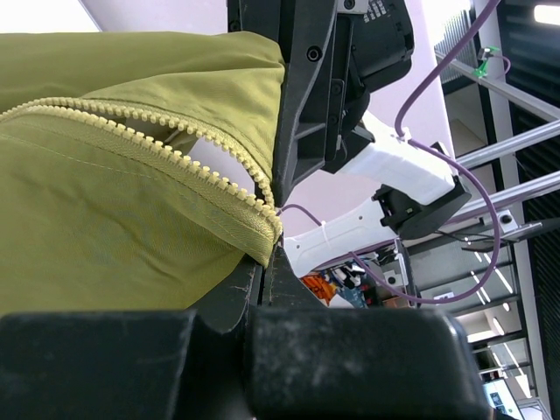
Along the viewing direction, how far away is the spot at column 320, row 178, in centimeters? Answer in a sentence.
The camera is 88.5 cm from the spot at column 320, row 178.
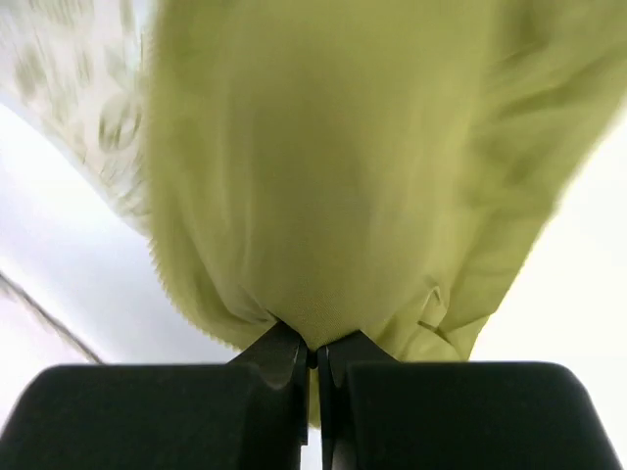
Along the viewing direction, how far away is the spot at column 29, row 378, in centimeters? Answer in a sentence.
The camera is 30.7 cm from the spot at column 29, row 378.
